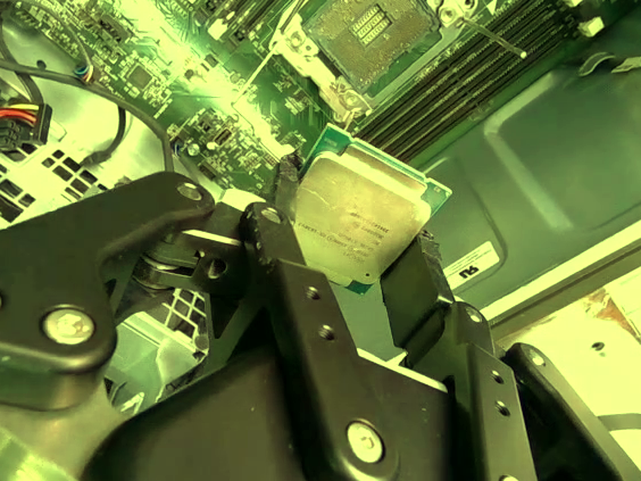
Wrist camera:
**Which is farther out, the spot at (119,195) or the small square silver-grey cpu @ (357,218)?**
The small square silver-grey cpu @ (357,218).

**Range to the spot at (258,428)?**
6.4 centimetres.

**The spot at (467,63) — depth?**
26.4 centimetres.

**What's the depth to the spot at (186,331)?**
30.0 centimetres.

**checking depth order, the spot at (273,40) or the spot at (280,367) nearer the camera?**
The spot at (280,367).

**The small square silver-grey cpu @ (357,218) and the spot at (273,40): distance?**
16.1 centimetres.

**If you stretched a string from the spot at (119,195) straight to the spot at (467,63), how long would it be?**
23.4 centimetres.

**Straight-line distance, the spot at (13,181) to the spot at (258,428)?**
27.1 centimetres.

